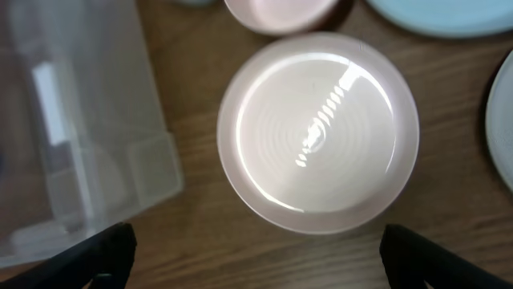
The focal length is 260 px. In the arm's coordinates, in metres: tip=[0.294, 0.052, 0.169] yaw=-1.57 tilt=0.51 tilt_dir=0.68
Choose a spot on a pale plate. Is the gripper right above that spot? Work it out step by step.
Pale plate: pixel (317, 121)
Where the gripper would land: (312, 172)
Offset right in the picture ~ 0.003 m
Offset up in the picture ~ 0.052 m
Picture right, in the arm's axes = (cos(yaw), sin(yaw)) = (cos(-1.57), sin(-1.57)) = (0.001, -1.000)
Picture up, in the arm's axes = (-sin(yaw), cos(yaw)) = (1.000, 0.001)
Move = offset right * picture right + offset up * picture up = 0.003 * (0.001, -1.000) + 0.052 * (1.000, 0.001) = (0.052, -0.003) m
Target = tip + move = (0.294, 0.052) + (0.052, -0.003) = (0.346, 0.049) m
Distance to move = sqrt(0.052**2 + (-0.003)**2) = 0.052 m
Lined up (within 0.02 m)? 0.052 >= 0.02, so no
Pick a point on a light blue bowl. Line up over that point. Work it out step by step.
Light blue bowl: pixel (441, 18)
Where the gripper would land: (312, 172)
Offset right in the picture ~ 0.106 m
Offset up in the picture ~ 0.139 m
Picture right, in the arm's axes = (cos(yaw), sin(yaw)) = (cos(-1.57), sin(-1.57)) = (0.001, -1.000)
Picture up, in the arm's axes = (-sin(yaw), cos(yaw)) = (1.000, 0.001)
Move = offset right * picture right + offset up * picture up = 0.106 * (0.001, -1.000) + 0.139 * (1.000, 0.001) = (0.139, -0.106) m
Target = tip + move = (0.294, 0.052) + (0.139, -0.106) = (0.433, -0.054) m
Distance to move = sqrt(0.139**2 + (-0.106)**2) = 0.175 m
Lined up before the move (within 0.02 m)? 0.175 >= 0.02, so no
